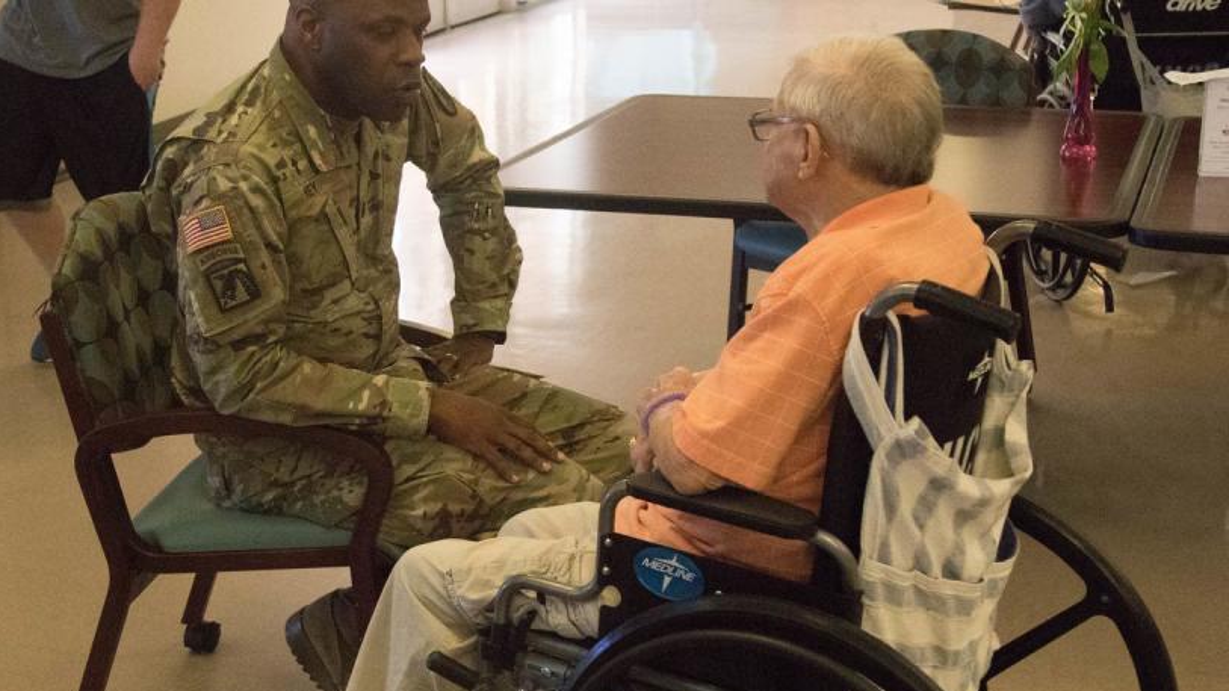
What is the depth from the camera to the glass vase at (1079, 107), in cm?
350.0
